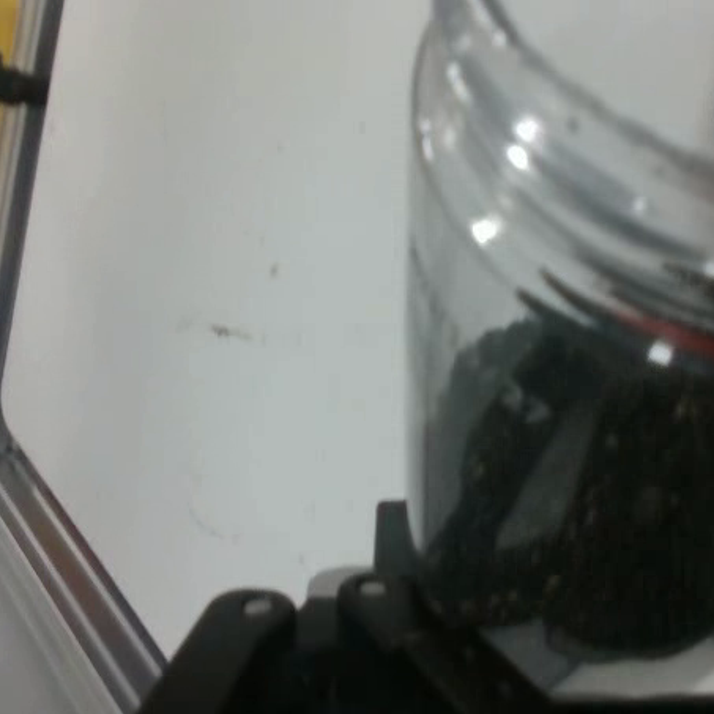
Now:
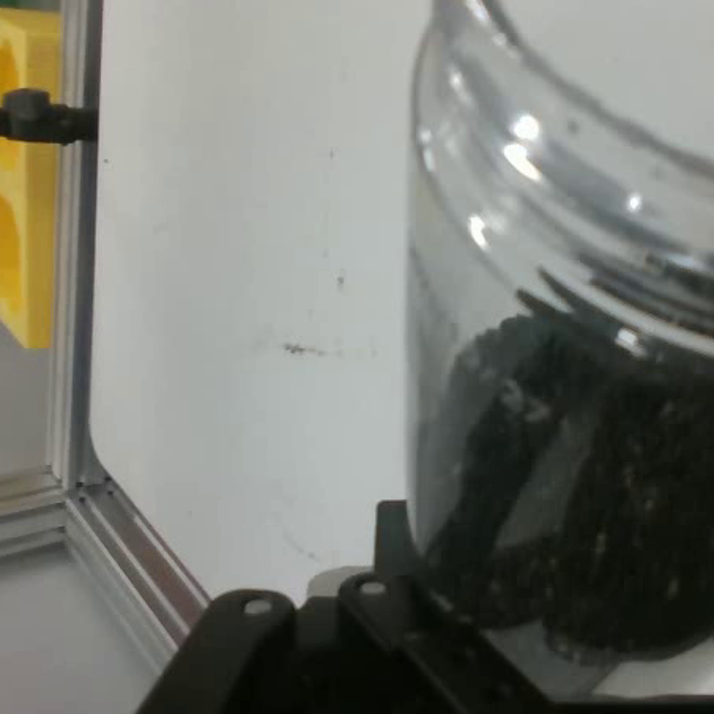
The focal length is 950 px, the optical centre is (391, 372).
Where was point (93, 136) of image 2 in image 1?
[42, 101]
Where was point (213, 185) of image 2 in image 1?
[159, 164]
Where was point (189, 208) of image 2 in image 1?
[132, 184]
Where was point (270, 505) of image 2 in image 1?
[178, 483]
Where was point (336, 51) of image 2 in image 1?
[295, 50]
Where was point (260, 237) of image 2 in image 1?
[200, 220]
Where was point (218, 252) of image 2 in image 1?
[155, 230]
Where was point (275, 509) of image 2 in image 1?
[183, 488]
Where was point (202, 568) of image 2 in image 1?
[101, 541]
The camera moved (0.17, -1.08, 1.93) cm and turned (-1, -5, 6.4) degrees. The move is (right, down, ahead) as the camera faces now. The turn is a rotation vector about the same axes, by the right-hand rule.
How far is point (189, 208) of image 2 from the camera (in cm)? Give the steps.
In image 1: (132, 184)
Lens distortion: small
Without the rotation = (132, 184) rotated by (1, 5, -6.4) degrees = (199, 196)
Shift in y = 196 - 208 = -12 px
Pixels from centre = 196 - 372 = -176 px
Depth = (focal length · move down - pixels from centre · move ahead) / shift = (950 · (-1.08) - (-176) · 1.93) / (-12) = (-1026 - (-339.68)) / (-12) = -686.32 / (-12) = 57.2 cm
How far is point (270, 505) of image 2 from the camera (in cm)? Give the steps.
In image 1: (178, 483)
Lens distortion: small
Without the rotation = (178, 483) rotated by (1, 5, -6.4) degrees = (276, 483)
Shift in y = 483 - 505 = -22 px
Pixels from centre = 483 - 372 = 111 px
Depth = (focal length · move down - pixels from centre · move ahead) / shift = (950 · (-1.08) - 111 · 1.93) / (-22) = (-1026 - 214.23) / (-22) = -1240.23 / (-22) = 56.4 cm
